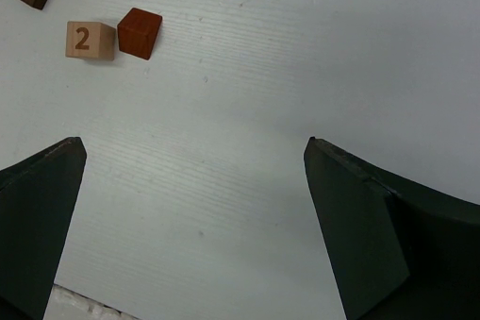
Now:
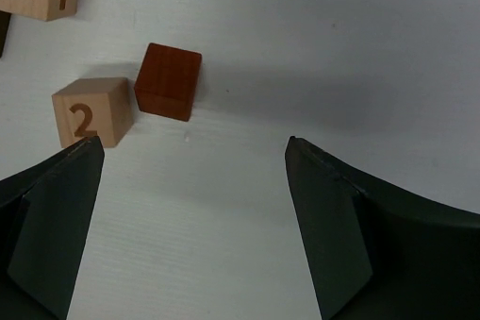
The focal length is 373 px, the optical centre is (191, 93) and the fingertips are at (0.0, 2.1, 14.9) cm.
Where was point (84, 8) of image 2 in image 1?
out of view
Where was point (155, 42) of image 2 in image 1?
[136, 7]
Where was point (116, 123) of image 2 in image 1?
[102, 44]
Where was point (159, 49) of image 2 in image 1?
[137, 11]
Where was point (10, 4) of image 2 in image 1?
out of view
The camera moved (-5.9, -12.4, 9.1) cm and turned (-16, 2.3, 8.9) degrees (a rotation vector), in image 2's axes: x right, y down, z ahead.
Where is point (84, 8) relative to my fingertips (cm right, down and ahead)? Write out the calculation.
In image 1: out of view, so can't triangulate
Estimated depth ≈ 19.8 cm
Right of the camera = (x - centre x) · depth / focal length = (84 - 191) · 19.8 / 373 = -5.7 cm
Down from the camera = (y - centre y) · depth / focal length = (8 - 93) · 19.8 / 373 = -4.5 cm
From the fingertips = (right, down, depth) - fingertips = (-5.7, -4.5, 19.8) - (0.0, 2.1, 14.9) = (-5.7, -6.6, 4.9) cm
Between the fingers? no
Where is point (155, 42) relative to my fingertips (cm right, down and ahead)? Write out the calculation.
In image 1: (136, 7)
Lens distortion: small
Without the rotation = (136, 7) rotated by (16, -2.3, -8.9) degrees = (91, -102)
Parallax in y = -102 - 42 = -144 px
Pixels from centre = -102 - 93 = -195 px
Depth = (focal length · move down - pixels from centre · move ahead) / parallax = (373 · (-12.4) - (-195) · 9.1) / (-144) = (-4625.2 - (-1774.5)) / (-144) = -2850.7 / (-144) = 19.8 cm
Right of the camera = (x - centre x) · depth / focal length = (155 - 191) · 19.8 / 373 = -1.9 cm
Down from the camera = (y - centre y) · depth / focal length = (42 - 93) · 19.8 / 373 = -2.7 cm
From the fingertips = (right, down, depth) - fingertips = (-1.9, -2.7, 19.8) - (0.0, 2.1, 14.9) = (-1.9, -4.8, 4.9) cm
Between the fingers? no
